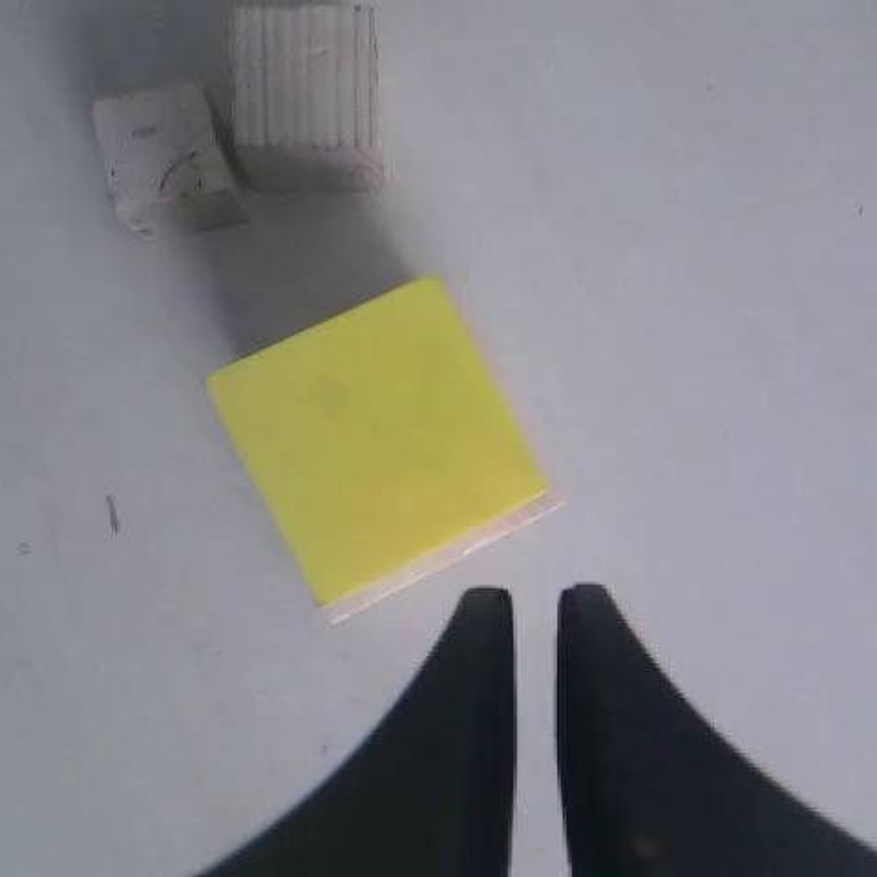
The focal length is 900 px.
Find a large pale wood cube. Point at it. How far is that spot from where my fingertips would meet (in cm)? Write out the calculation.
Where the fingertips would meet: pixel (536, 654), depth ≈ 12.0 cm
Large pale wood cube: pixel (302, 59), depth ≈ 31.0 cm
Ahead = object depth − fingertip depth = 31.0 − 12.0 = 19.0 cm
Right of the fingertips ≈ -7.8 cm
Down from the fingertips ≈ -15.1 cm
Straight-line distance = √(ahead² + right² + down²) = √(19.0² + (-7.8)² + (-15.1)²) = 25.5 cm
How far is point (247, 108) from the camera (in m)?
0.306
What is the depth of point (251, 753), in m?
0.333
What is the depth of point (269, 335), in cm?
34.8
